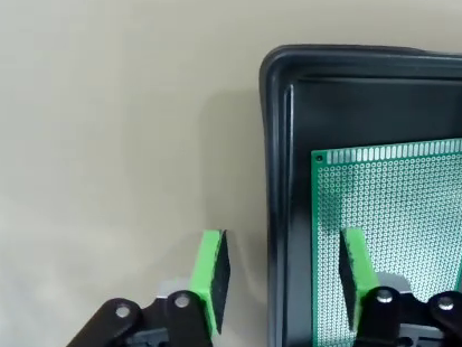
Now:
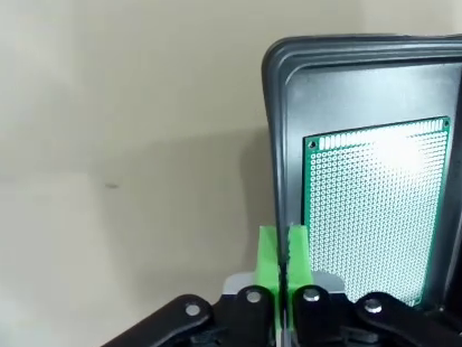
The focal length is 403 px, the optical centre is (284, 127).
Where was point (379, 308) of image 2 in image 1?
on the gripper
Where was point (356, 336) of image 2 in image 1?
on the gripper
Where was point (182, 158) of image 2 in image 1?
out of view
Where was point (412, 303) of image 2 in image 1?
out of view
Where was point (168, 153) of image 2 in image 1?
out of view
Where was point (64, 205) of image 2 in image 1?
out of view
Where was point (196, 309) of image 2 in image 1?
on the gripper
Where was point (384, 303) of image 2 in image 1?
on the gripper
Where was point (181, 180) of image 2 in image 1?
out of view
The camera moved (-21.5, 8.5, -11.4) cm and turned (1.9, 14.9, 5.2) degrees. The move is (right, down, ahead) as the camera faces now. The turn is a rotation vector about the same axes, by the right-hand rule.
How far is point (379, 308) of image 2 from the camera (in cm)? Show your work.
In image 1: it moves with the camera, so can't triangulate
Depth by eye: about 10.7 cm
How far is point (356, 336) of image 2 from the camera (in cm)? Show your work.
In image 1: it moves with the camera, so can't triangulate
Depth by eye: about 10.4 cm
